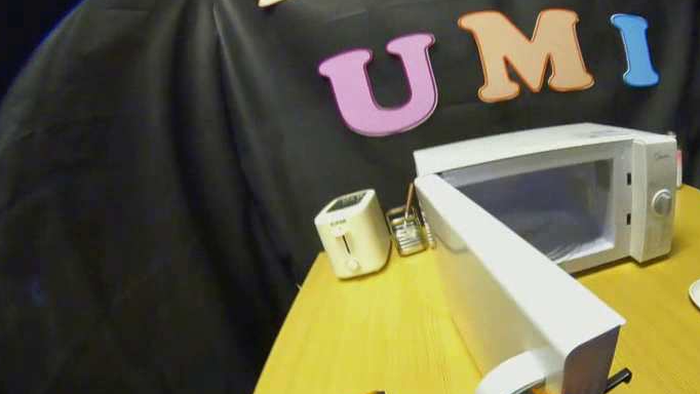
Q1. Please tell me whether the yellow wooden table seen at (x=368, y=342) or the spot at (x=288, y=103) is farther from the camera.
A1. The spot at (x=288, y=103) is farther.

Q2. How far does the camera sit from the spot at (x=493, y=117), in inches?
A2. 30.6 inches, roughly.

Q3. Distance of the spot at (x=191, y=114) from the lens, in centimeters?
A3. Its depth is about 75.4 centimeters.

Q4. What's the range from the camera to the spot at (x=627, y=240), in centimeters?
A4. The spot at (x=627, y=240) sits about 38.7 centimeters away.

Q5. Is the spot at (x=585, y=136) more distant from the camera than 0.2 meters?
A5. Yes

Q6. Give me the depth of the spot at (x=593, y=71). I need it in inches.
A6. Around 26.3 inches.

